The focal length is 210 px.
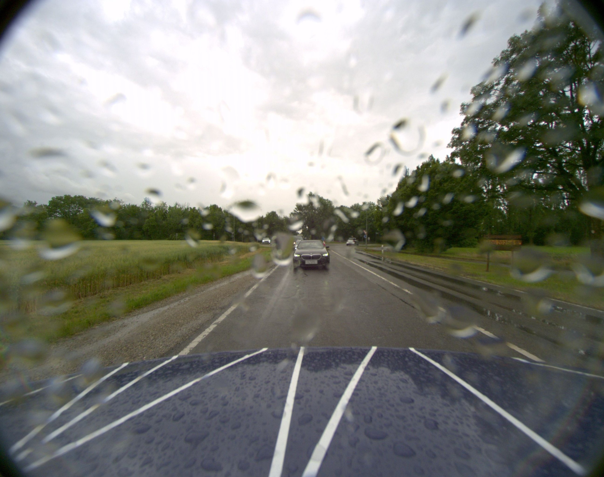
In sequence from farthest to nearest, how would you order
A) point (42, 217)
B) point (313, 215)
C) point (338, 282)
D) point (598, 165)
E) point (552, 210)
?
point (42, 217) > point (552, 210) > point (313, 215) > point (598, 165) > point (338, 282)

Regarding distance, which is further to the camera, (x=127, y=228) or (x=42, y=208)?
(x=42, y=208)

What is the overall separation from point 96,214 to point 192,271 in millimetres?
91197

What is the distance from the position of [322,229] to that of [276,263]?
36194mm

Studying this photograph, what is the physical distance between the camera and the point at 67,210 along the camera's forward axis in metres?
79.5

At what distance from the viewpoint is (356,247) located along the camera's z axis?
35.9 metres

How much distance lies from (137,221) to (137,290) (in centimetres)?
7607

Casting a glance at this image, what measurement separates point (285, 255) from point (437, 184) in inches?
661

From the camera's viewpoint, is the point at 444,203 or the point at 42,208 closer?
the point at 444,203

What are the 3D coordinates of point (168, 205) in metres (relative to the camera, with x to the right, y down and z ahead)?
(-46.11, -11.98, 72.62)

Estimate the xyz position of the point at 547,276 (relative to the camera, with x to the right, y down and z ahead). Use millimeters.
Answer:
(10585, 1552, 9170)

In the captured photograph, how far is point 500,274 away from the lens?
10.2 metres

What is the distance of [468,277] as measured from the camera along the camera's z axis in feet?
30.6

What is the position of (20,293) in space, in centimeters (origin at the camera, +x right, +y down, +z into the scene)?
(-680, 125, 510)

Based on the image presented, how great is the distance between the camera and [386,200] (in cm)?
3224

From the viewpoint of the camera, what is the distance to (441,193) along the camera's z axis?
68.2ft

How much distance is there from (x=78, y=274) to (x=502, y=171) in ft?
71.0

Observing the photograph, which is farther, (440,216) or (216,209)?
(216,209)

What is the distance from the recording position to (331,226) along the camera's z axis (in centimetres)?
5059

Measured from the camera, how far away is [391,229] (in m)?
29.7

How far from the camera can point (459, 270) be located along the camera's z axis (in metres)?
11.0

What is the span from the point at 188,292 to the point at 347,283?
5.43 m

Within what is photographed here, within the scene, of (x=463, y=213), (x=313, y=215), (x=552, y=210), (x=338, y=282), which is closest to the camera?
(x=338, y=282)
